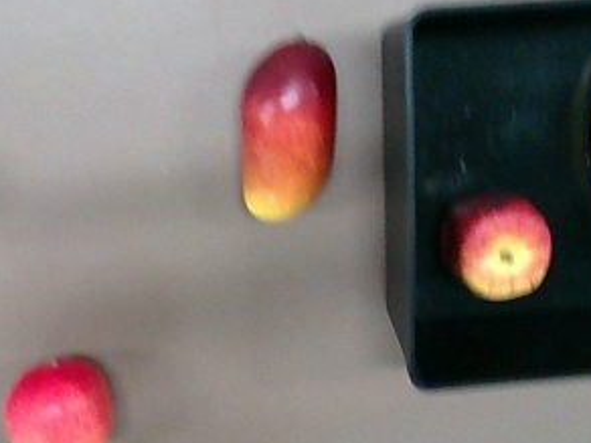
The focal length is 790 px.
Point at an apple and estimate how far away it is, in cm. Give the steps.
Location: (496, 237)
Edges: (444, 246), (551, 246)
Apparent size = 551 − 444 = 107 px
Actual size ≈ 6.8 cm
Depth = focal length × actual size ÷ apparent size = 790 × 6.8 ÷ 107 = 50.2 cm
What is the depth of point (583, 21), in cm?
53.8
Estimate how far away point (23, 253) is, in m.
0.575
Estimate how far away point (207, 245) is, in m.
0.576
